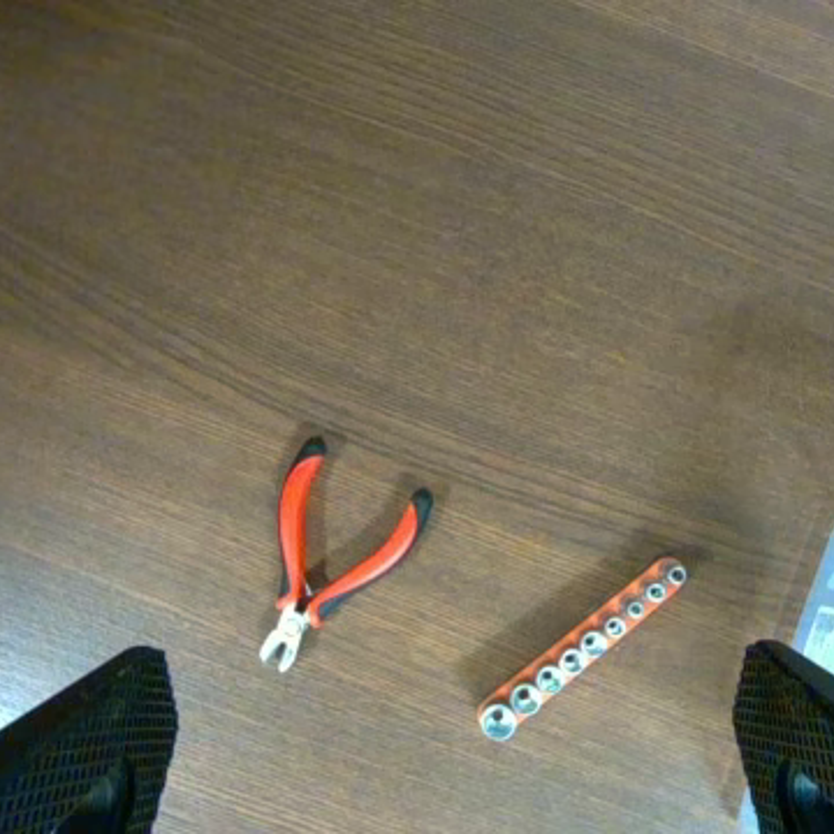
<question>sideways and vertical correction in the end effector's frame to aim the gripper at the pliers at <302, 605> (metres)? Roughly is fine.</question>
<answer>To center the pliers at <302, 605> on the tool axis, the gripper moves 0.08 metres to the left and 0.17 metres down.</answer>
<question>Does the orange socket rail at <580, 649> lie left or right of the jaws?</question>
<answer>right</answer>
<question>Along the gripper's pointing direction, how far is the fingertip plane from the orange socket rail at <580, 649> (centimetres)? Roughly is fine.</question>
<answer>The orange socket rail at <580, 649>: 20 centimetres.</answer>
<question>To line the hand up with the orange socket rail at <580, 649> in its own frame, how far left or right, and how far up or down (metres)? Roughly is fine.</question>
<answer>It's 0.06 metres to the right and 0.19 metres down.</answer>
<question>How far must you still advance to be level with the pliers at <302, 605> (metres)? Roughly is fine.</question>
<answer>Still 0.21 metres.</answer>
